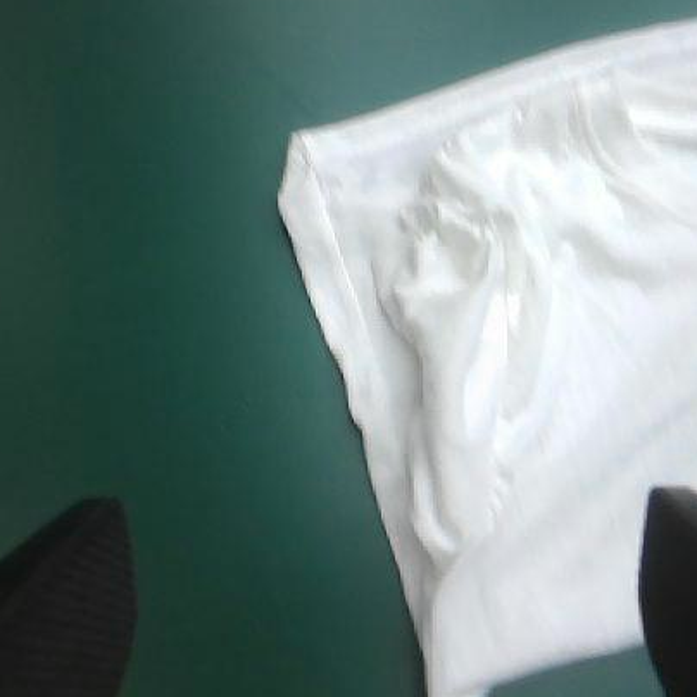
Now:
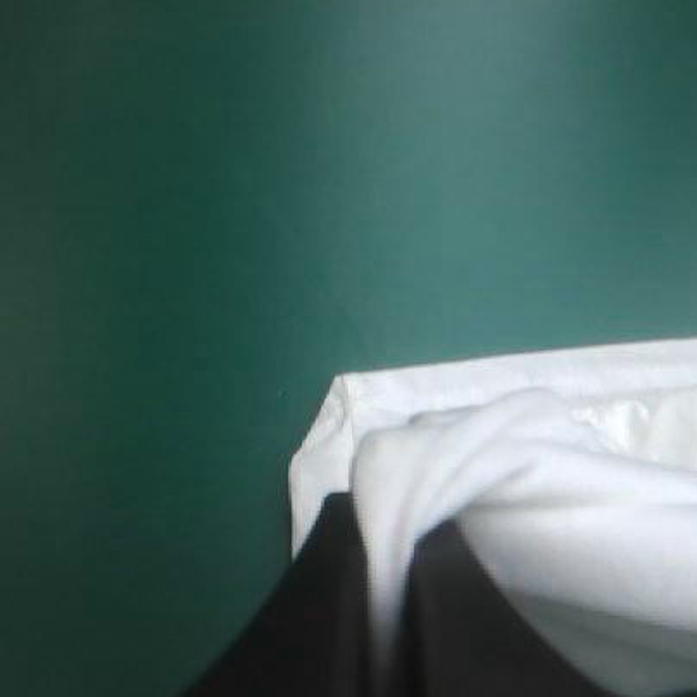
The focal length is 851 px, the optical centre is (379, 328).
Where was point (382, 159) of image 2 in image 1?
out of view
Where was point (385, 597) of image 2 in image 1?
moved
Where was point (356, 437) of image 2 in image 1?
[319, 178]
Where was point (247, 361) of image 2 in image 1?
[229, 143]
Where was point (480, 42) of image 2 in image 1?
out of view
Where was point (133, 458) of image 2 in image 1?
[172, 226]
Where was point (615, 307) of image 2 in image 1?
[484, 42]
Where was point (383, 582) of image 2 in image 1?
moved
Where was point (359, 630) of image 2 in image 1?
on the gripper
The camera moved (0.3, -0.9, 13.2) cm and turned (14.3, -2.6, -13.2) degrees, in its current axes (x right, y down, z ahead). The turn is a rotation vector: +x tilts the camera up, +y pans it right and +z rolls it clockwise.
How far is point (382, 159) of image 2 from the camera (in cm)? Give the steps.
Same point in image 1: out of view, so can't triangulate
Depth by eye ≈ 36.2 cm
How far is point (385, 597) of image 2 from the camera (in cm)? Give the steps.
Same point in image 1: it moved, so can't triangulate
Depth by eye ≈ 9.9 cm
